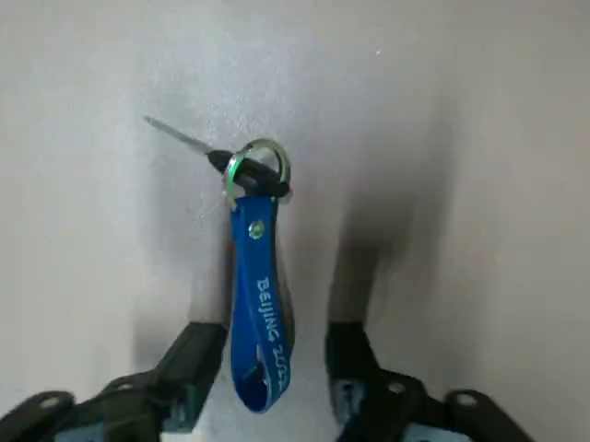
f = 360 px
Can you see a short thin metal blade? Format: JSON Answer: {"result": true}
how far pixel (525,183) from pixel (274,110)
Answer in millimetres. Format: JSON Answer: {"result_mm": 119}
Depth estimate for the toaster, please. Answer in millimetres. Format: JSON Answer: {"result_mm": null}
